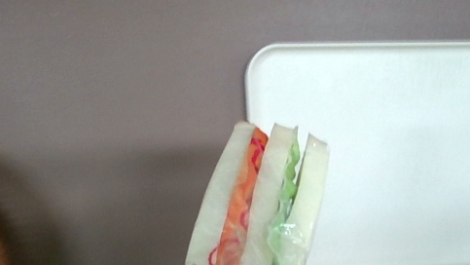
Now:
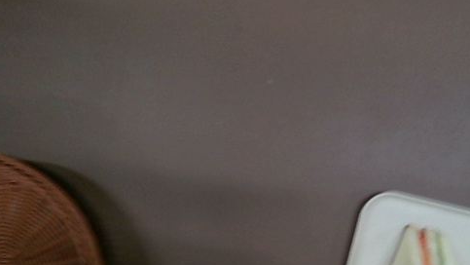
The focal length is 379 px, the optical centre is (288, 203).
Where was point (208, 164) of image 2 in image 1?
[68, 66]
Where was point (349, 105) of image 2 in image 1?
out of view
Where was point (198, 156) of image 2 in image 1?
[53, 60]
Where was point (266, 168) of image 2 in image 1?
[134, 52]
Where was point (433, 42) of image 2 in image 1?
out of view
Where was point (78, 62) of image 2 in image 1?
out of view
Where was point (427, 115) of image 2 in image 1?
out of view
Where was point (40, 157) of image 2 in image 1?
out of view
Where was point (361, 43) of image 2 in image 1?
out of view
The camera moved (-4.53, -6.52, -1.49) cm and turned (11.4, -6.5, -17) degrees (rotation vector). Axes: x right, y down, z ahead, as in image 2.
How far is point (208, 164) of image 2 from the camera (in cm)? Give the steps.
Match in image 1: (68, 66)
Lens distortion: small
With the camera's turn undone = (68, 66) rotated by (-11.4, 6.5, 17) degrees = (166, 105)
Parallax in y = 105 - 164 = -59 px
Pixels from centre = 105 - 203 = -98 px
Depth = (focal length · move down - pixels from centre · move ahead) / parallax = (379 · (-6.52) - (-98) · (-1.49)) / (-59) = (-2471.08 - 146.02) / (-59) = -2617.1 / (-59) = 44.4 cm
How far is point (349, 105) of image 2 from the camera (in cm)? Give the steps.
Match in image 1: out of view, so can't triangulate
Depth by eye ≈ 41.8 cm
